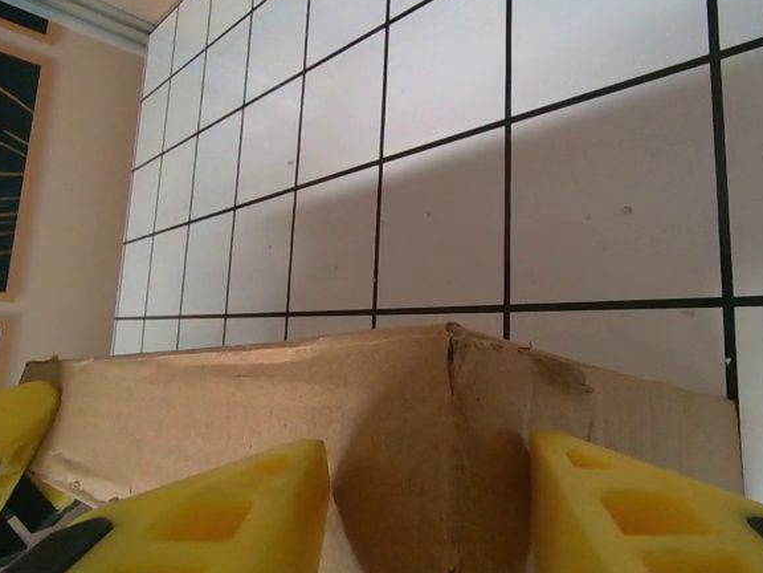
Prompt: My fingers vs the cardboard at (188, 401): how far apart, left to right (cm)? Format: JSON Use signs: + is right.
Response: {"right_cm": -6.4}

Prompt: How far should the end effector advance along its axis to be level with the cardboard at (188, 401) (cm)? Format: JSON
Response: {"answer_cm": 4.4}

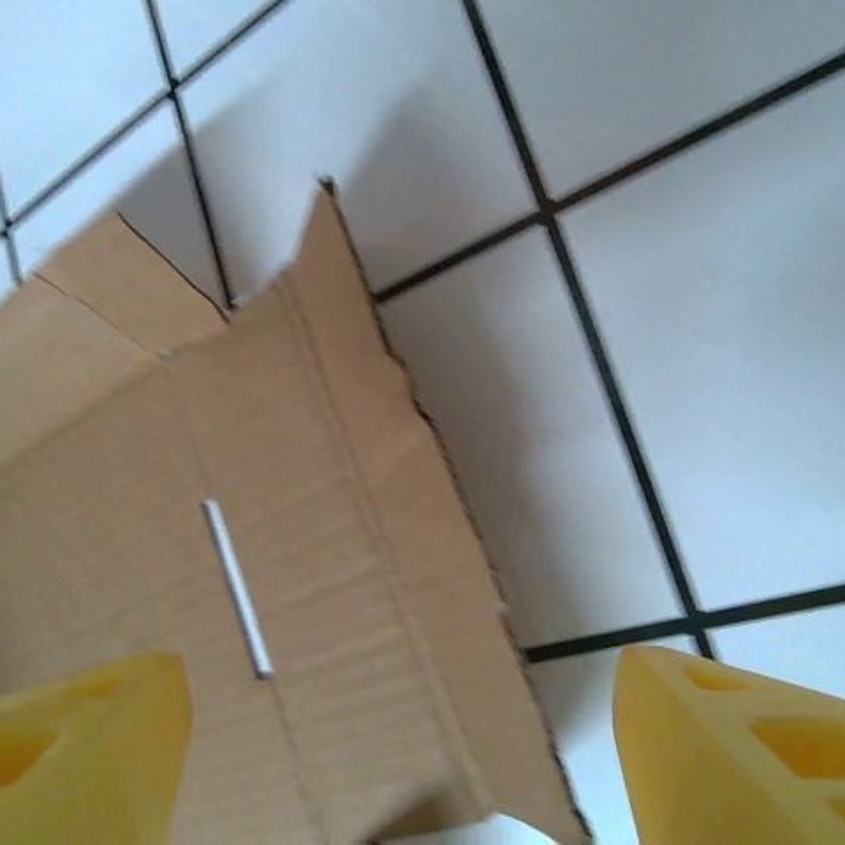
Prompt: My fingers vs the sheet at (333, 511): how far apart, left to right (cm)? Format: JSON Positive means right.
Response: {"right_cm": -1.7}

Prompt: How far should the end effector advance along its axis to be level with the sheet (cm)? Format: JSON
Response: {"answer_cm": 9.9}

